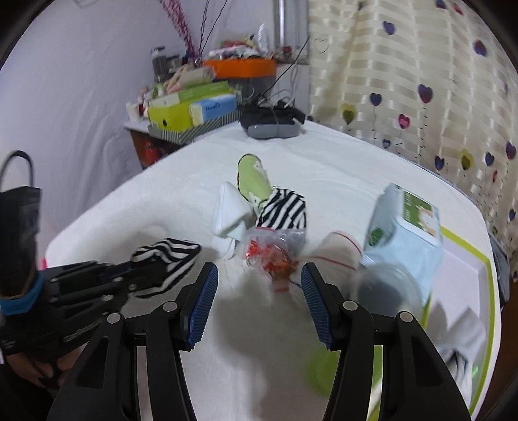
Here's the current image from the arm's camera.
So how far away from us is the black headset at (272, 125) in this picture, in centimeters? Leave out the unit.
42.8
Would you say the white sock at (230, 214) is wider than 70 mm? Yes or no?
no
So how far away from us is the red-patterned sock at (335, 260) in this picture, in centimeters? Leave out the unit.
16.4
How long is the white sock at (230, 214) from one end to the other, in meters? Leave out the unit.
0.078
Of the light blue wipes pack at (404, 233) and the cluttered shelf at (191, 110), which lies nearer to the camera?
light blue wipes pack
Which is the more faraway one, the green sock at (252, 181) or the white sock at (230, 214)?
green sock
